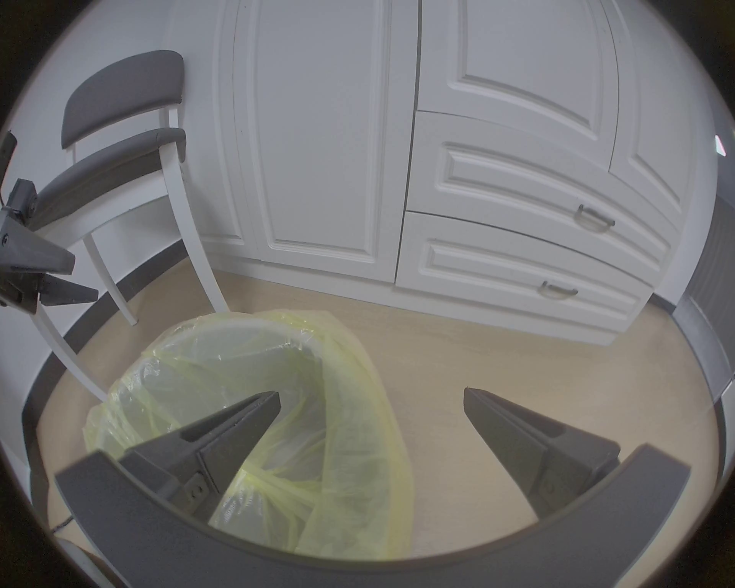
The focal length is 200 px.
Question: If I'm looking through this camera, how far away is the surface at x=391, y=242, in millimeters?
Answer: 417 millimeters

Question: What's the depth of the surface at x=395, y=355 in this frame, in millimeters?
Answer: 421 millimeters

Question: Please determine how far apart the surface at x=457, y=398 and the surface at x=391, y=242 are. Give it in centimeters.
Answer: 34.6 centimeters

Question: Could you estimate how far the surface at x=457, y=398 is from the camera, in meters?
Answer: 0.339 meters

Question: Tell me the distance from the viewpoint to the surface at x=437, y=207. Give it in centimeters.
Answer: 34.3 centimeters

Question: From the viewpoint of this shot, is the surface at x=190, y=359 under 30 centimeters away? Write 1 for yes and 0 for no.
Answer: 1

